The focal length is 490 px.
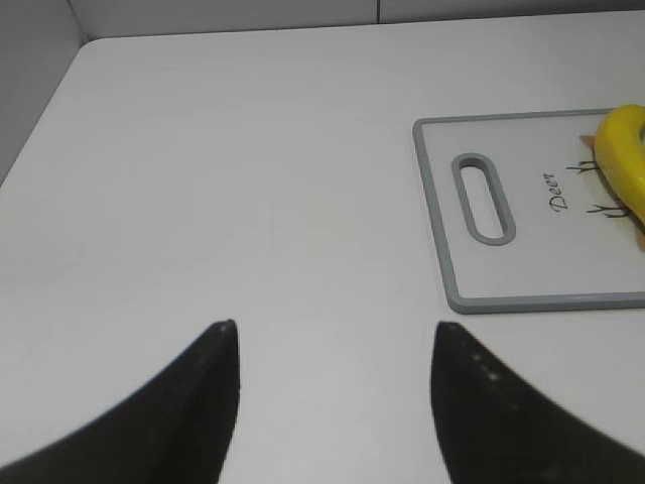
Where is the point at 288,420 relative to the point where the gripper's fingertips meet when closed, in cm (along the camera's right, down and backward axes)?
(-2.7, 9.8, -21.4)

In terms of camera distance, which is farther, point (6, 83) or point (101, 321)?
point (6, 83)

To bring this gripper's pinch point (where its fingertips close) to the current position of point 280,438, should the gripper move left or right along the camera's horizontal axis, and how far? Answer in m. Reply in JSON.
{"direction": "left", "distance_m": 0.032}

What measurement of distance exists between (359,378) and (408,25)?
1.574 feet

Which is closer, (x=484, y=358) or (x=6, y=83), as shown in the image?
(x=484, y=358)

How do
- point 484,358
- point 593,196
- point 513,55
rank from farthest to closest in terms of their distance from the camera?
point 513,55 > point 593,196 > point 484,358

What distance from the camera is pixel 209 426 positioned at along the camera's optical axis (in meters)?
0.10

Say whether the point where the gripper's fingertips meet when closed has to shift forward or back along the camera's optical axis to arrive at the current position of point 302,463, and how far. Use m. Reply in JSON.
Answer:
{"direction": "forward", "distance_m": 0.196}

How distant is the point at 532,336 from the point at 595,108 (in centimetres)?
28.9

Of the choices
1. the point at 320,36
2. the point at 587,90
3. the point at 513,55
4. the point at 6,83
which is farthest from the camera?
the point at 320,36

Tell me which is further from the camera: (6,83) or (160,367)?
(6,83)

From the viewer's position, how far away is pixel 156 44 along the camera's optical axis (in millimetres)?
648

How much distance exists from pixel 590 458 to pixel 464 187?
40.5 cm

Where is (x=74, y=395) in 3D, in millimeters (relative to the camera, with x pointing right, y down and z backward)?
(-177, 119, -352)

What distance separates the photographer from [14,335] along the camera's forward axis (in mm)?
385

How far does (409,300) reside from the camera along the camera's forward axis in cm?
38.7

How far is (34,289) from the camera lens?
411mm

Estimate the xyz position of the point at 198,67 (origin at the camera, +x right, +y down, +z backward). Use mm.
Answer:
(-156, -196, -610)

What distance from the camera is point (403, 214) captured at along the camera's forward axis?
1.457 ft

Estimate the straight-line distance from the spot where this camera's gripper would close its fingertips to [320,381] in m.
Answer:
0.24

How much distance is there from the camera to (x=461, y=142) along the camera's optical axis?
492 millimetres

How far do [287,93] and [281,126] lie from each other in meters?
0.06

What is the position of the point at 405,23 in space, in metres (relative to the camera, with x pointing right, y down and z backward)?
(0.105, -0.266, -0.650)

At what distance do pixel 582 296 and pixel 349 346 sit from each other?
7.07 inches

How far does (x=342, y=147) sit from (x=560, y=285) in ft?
0.79

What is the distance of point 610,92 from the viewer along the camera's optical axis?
538 mm

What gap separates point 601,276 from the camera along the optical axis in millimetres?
387
